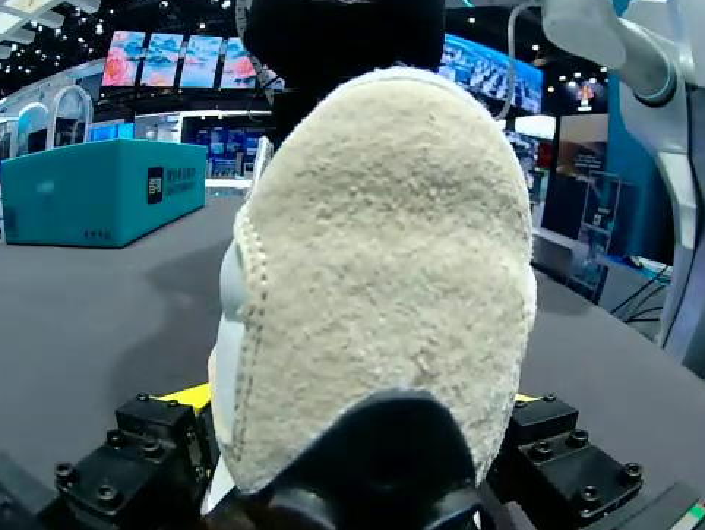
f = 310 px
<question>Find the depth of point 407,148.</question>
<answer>0.054 m</answer>
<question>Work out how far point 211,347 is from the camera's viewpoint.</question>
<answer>0.169 m</answer>
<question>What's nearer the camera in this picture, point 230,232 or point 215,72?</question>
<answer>point 230,232</answer>
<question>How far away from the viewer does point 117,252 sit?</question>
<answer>0.300 m</answer>
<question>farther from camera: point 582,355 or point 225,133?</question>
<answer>point 225,133</answer>
